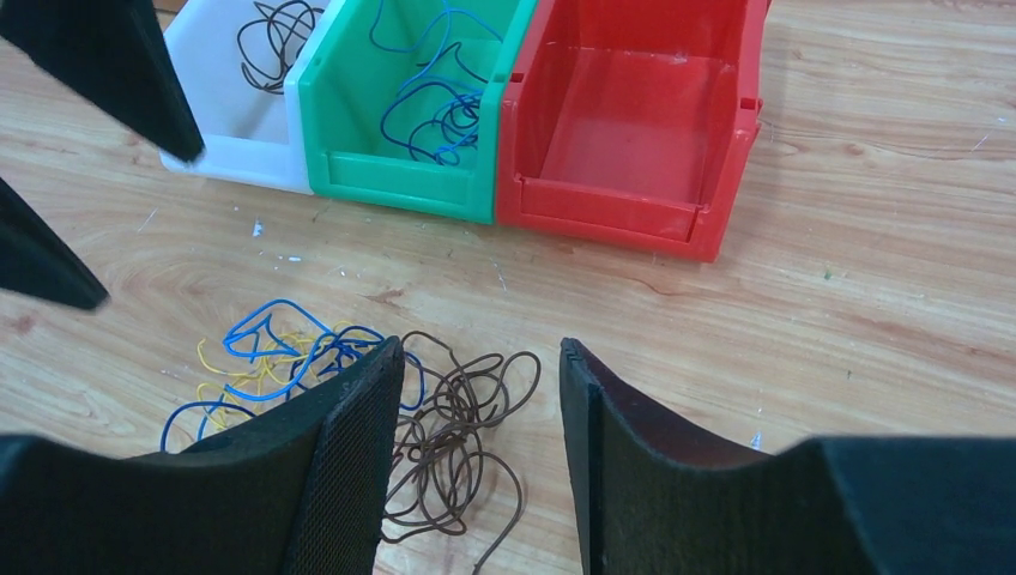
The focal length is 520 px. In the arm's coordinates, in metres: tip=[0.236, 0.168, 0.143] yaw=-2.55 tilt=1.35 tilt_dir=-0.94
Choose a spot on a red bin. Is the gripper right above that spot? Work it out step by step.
Red bin: pixel (633, 104)
Spot straight below the gripper: (532, 439)
Gap right in the image ≈ 0.075 m
Gap up in the image ≈ 0.215 m
Image right, in the arm's axes = (cos(yaw), sin(yaw)) = (cos(-2.55), sin(-2.55)) = (-0.830, -0.558)
Image up, in the arm's axes = (-sin(yaw), cos(yaw)) = (0.558, -0.830)
Move = gap right · image right + gap up · image up = 0.075 · (-0.830, -0.558) + 0.215 · (0.558, -0.830) = (0.058, -0.220) m
New position = tip + move = (0.236, 0.168) + (0.058, -0.220) = (0.294, -0.052) m
Distance to move = √(0.058² + (-0.220)²) = 0.228 m
Lined up (within 0.02 m)? 0.228 ≥ 0.02, so no
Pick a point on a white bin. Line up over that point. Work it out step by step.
White bin: pixel (248, 119)
Spot straight below the gripper: (532, 439)
Gap right in the image ≈ -0.214 m
Gap up in the image ≈ 0.244 m
Image right, in the arm's axes = (cos(yaw), sin(yaw)) = (cos(-2.55), sin(-2.55)) = (-0.830, -0.558)
Image up, in the arm's axes = (-sin(yaw), cos(yaw)) = (0.558, -0.830)
Move = gap right · image right + gap up · image up = -0.214 · (-0.830, -0.558) + 0.244 · (0.558, -0.830) = (0.314, -0.083) m
New position = tip + move = (0.236, 0.168) + (0.314, -0.083) = (0.550, 0.085) m
Distance to move = √(0.314² + (-0.083)²) = 0.325 m
Already lined up (within 0.02 m)? 0.325 ≥ 0.02, so no
